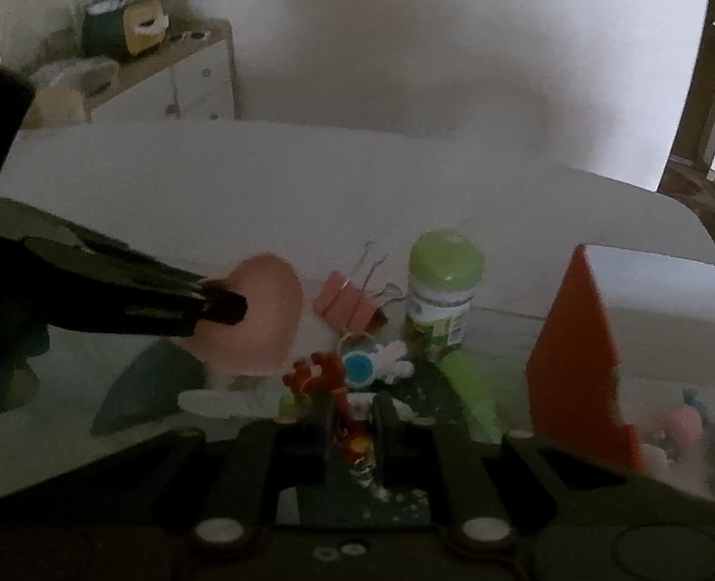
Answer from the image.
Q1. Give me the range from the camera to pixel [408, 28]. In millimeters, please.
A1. Estimated at 1009 mm.

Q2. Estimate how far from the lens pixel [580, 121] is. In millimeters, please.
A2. Approximately 1057 mm.

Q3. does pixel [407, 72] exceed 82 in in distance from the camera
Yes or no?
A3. No

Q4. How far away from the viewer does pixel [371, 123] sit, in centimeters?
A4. 121.3 cm, roughly.

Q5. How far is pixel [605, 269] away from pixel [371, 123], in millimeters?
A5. I'd say 1089 mm.

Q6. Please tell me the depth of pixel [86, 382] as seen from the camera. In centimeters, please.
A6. Roughly 28.4 cm.

